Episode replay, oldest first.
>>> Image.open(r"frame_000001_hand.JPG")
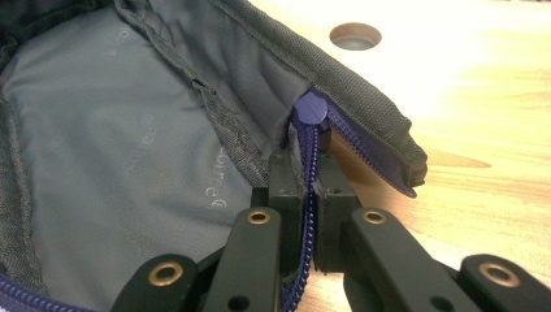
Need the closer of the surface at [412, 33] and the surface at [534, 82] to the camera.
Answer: the surface at [534, 82]
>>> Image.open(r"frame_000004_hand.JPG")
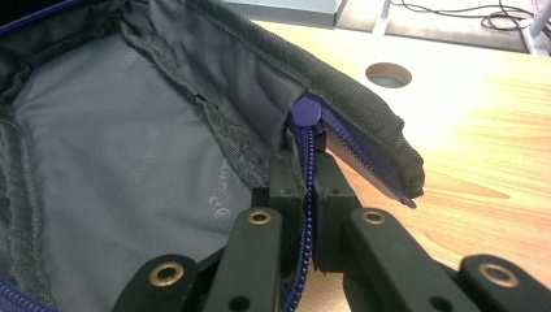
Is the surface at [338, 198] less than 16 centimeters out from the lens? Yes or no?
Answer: yes
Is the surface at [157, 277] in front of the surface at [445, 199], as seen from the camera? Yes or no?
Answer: yes
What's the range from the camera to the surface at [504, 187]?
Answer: 21.2 centimeters
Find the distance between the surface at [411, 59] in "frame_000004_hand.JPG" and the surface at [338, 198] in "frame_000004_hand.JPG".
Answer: 31.3 centimeters
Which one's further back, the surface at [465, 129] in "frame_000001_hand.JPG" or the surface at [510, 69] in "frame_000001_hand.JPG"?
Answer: the surface at [510, 69] in "frame_000001_hand.JPG"
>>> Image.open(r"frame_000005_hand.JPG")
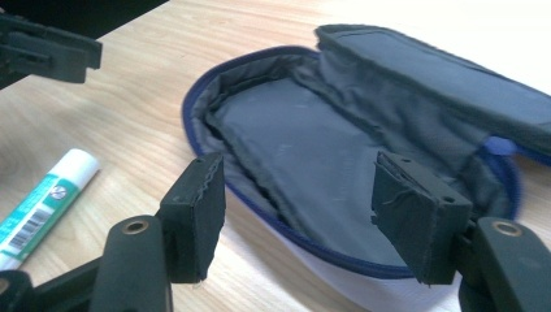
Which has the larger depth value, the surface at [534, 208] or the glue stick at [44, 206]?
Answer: the glue stick at [44, 206]
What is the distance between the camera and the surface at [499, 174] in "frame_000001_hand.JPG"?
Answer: 17.5 centimeters
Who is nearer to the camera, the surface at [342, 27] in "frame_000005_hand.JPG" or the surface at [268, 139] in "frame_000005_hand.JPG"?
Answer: the surface at [268, 139] in "frame_000005_hand.JPG"
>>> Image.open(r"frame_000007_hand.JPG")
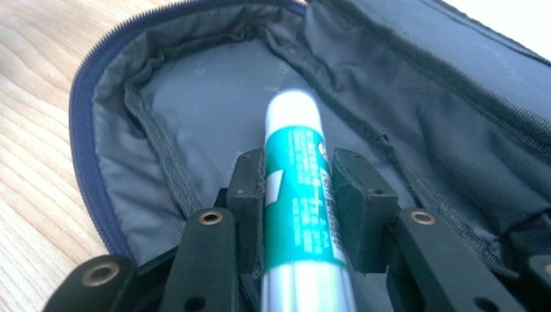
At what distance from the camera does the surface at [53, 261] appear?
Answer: 12.4 centimeters
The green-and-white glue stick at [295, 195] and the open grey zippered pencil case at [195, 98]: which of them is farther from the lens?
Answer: the open grey zippered pencil case
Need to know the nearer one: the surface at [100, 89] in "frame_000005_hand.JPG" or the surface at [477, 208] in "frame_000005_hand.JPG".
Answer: the surface at [477, 208] in "frame_000005_hand.JPG"
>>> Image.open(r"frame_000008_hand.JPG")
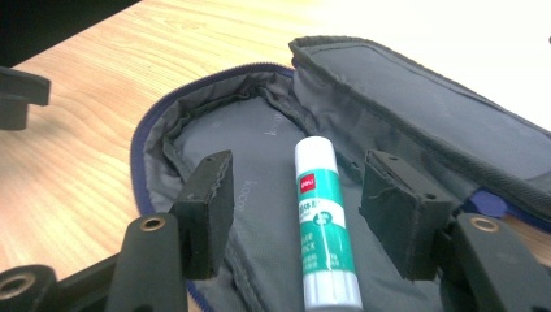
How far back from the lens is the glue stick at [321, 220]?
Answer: 14.3 centimeters
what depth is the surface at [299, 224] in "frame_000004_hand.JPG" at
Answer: 7.4 centimeters
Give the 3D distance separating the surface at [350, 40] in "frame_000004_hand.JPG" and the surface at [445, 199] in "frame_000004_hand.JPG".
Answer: 23.3 centimeters
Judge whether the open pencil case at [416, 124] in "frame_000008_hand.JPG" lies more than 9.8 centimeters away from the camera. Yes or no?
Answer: yes
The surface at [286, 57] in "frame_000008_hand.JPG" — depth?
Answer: 29.5 centimeters
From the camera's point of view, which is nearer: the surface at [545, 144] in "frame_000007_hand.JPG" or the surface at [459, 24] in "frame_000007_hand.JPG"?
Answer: the surface at [545, 144] in "frame_000007_hand.JPG"
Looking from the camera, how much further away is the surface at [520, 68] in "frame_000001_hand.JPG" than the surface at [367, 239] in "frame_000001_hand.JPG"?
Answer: 16.6 centimeters
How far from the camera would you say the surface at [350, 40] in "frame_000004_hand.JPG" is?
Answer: 35.6 centimeters
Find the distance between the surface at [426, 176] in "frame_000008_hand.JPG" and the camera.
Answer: 15.2 centimeters
